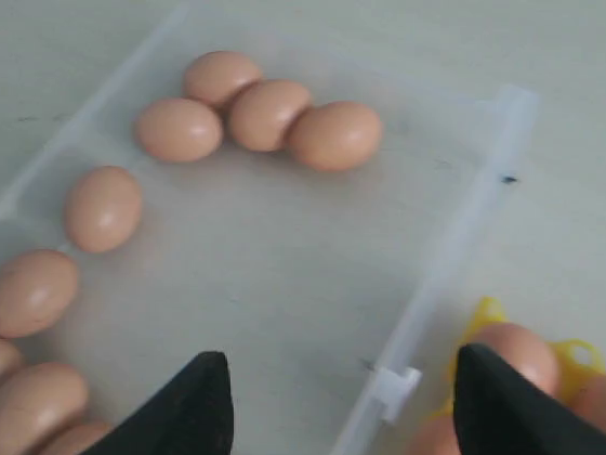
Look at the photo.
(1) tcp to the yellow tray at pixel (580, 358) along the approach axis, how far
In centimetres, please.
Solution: 11
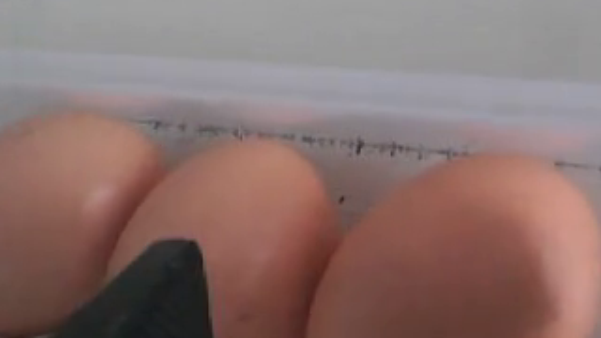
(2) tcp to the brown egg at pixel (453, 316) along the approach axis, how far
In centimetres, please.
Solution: 2
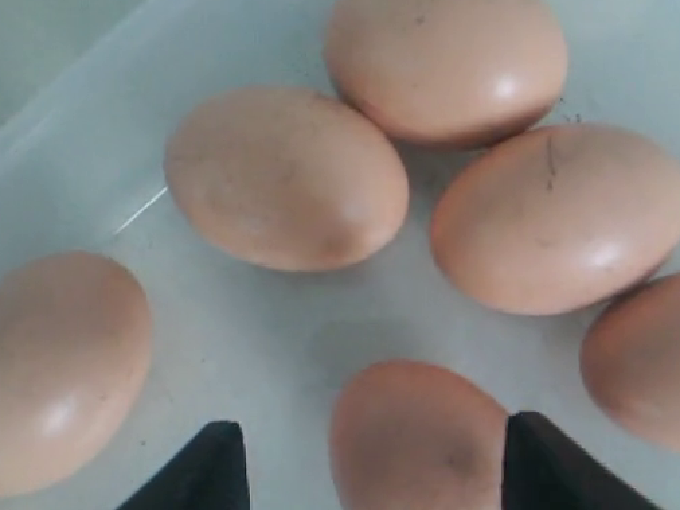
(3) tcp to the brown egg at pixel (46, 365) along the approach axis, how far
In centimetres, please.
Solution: 3
